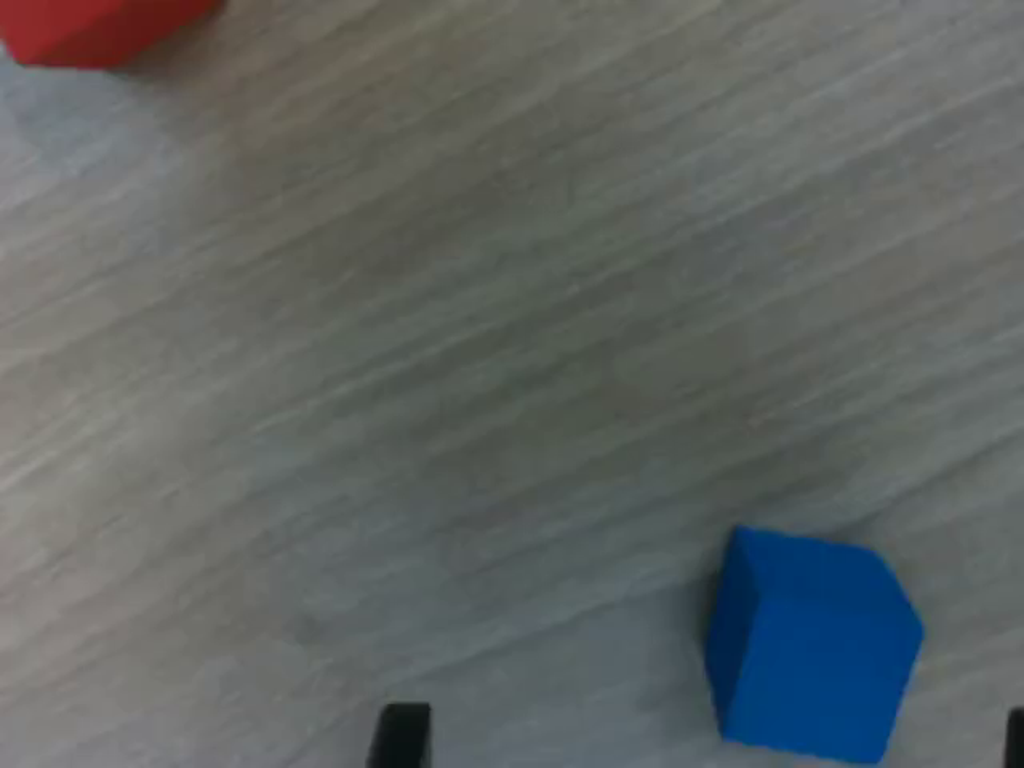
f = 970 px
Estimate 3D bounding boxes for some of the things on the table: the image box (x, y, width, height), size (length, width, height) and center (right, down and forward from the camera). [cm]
1. blue cube: [706, 528, 217, 235]; [2.7, 2.6, 2.5]; [4.8, 4.1, 16.3] cm

